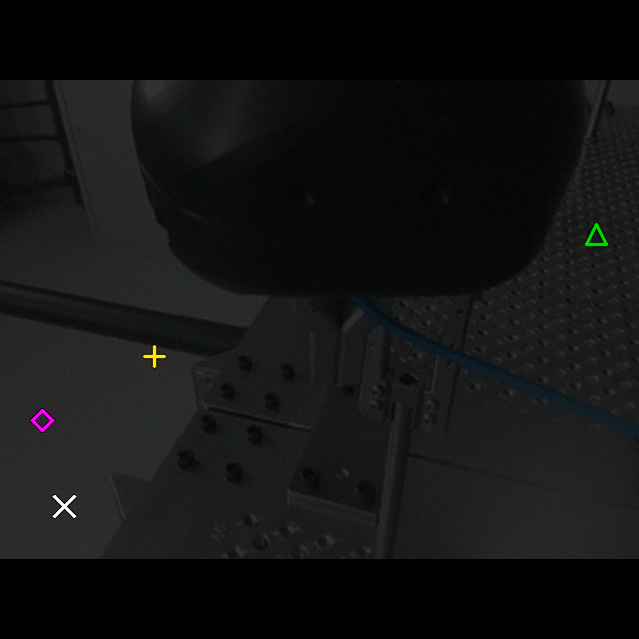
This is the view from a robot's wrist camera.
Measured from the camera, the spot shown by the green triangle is 564 millimetres away.
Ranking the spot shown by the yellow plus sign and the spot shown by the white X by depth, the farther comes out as the spot shown by the yellow plus sign.
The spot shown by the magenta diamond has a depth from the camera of 1319 millimetres.
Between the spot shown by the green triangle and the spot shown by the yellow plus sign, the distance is 1151 millimetres.
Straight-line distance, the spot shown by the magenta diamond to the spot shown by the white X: 257 millimetres.
